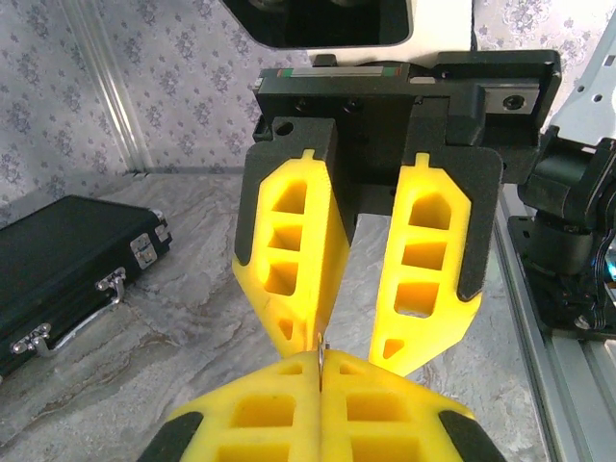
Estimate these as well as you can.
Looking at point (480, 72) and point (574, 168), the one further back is point (574, 168).
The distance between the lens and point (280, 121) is 124 millimeters.
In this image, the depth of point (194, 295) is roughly 446 millimeters.
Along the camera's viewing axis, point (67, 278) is 391 millimeters out.
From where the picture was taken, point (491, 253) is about 454 millimeters away.
